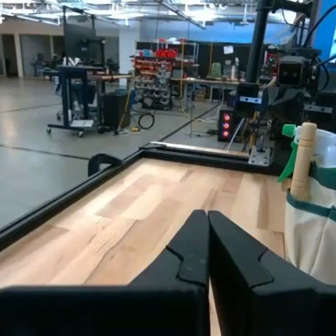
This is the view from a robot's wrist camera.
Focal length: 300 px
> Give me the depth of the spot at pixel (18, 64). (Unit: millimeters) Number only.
4407
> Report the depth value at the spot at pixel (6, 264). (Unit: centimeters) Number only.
31.5
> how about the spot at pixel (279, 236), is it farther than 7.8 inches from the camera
yes
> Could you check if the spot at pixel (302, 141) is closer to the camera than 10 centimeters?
no
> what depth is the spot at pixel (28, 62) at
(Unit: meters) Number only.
4.380
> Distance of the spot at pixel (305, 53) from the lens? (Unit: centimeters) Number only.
51.6
